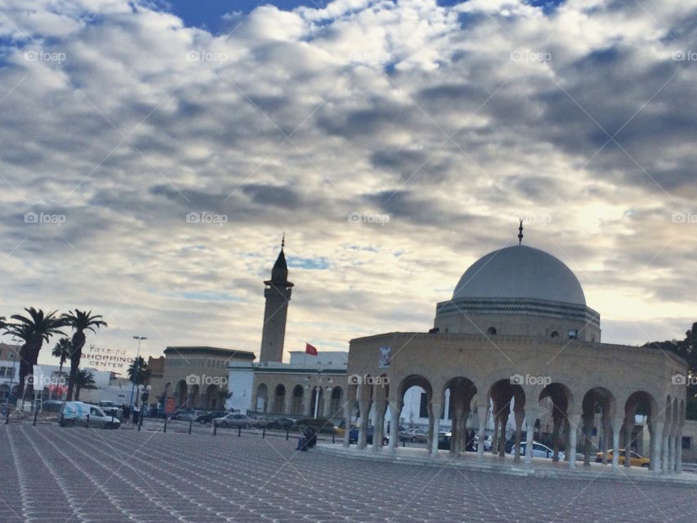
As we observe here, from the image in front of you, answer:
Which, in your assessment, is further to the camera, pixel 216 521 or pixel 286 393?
pixel 286 393

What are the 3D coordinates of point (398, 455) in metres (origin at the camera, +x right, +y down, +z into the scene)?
(1.84, 7.11, 29.20)

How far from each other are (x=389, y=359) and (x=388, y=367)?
33cm

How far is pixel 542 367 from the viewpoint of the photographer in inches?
1152

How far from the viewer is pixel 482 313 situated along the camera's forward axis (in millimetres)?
36073

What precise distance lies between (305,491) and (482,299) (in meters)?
21.8

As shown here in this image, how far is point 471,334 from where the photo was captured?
30.1 meters

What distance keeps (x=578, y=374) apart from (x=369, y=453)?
27.2 ft

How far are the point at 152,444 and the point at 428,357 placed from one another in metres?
10.7

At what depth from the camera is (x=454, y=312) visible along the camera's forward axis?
122 feet

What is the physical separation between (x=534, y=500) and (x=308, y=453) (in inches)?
544

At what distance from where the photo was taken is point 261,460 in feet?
79.7

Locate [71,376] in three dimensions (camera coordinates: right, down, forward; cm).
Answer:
(-1865, 773, 5386)

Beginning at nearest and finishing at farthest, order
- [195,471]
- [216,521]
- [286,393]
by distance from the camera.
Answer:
[216,521] < [195,471] < [286,393]

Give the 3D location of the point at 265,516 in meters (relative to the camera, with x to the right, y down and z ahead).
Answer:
(-1.21, 3.71, 11.56)

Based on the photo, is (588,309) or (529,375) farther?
(588,309)

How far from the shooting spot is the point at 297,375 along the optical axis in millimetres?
75567

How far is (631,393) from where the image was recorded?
100 feet

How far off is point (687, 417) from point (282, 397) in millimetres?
36759

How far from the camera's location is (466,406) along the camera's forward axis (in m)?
36.1

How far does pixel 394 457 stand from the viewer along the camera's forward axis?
2889 cm

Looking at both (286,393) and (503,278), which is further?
(286,393)

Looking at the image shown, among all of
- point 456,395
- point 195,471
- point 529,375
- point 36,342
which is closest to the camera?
point 195,471
